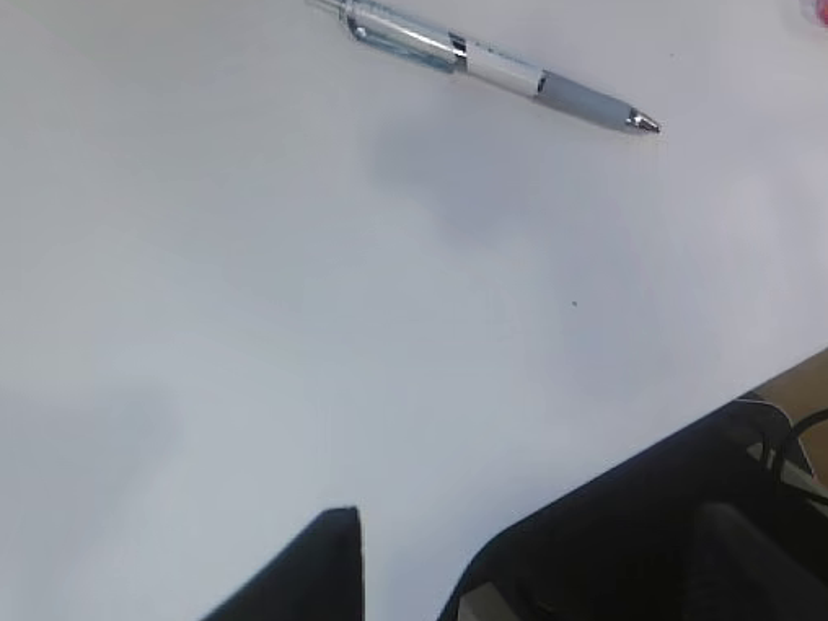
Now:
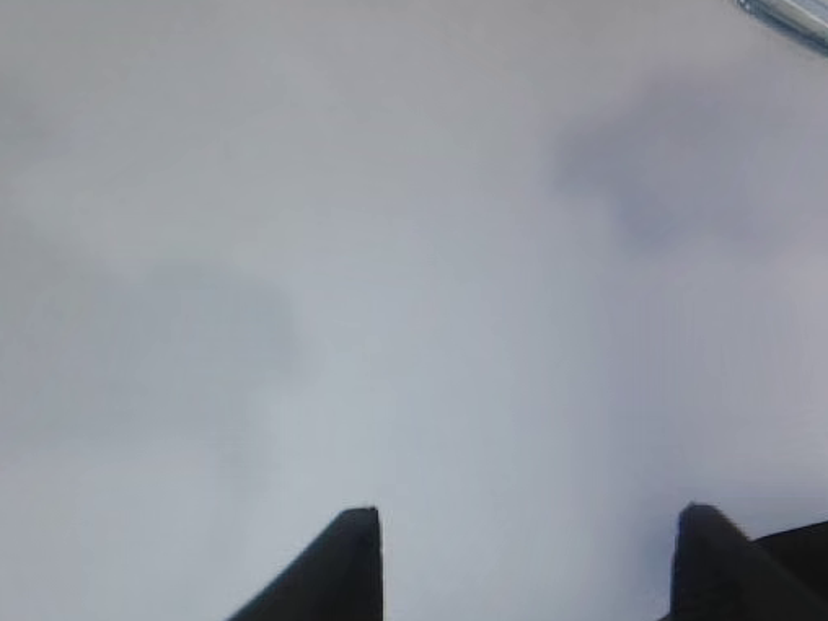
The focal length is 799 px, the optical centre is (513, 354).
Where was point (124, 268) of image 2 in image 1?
out of view
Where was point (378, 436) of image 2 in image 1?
[76, 543]
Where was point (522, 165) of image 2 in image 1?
[171, 229]
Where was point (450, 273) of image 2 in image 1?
[118, 354]
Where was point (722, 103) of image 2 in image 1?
[362, 133]
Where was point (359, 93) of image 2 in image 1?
out of view
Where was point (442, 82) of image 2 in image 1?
[61, 160]
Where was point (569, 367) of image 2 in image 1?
[271, 420]
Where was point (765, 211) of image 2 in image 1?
[428, 227]
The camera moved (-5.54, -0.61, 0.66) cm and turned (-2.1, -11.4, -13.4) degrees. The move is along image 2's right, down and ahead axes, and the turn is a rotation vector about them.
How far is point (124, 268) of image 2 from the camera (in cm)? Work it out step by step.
In image 1: out of view, so can't triangulate
Estimated depth ≈ 31.5 cm
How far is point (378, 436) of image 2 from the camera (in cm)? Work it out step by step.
In image 1: (76, 543)
Lens distortion: small
With the camera's turn undone = (76, 543) rotated by (2.1, 11.4, 13.4) degrees = (240, 419)
Shift in x = 240 − 378 = -138 px
Pixels from centre = 240 − 513 = -273 px
Depth = (focal length × move right − pixels from centre × move ahead) / shift = (799 × (-5.54) − (-273) × 0.66) / (-138) = (-4426.46 − (-180.18)) / (-138) = -4246.28 / (-138) = 30.8 cm
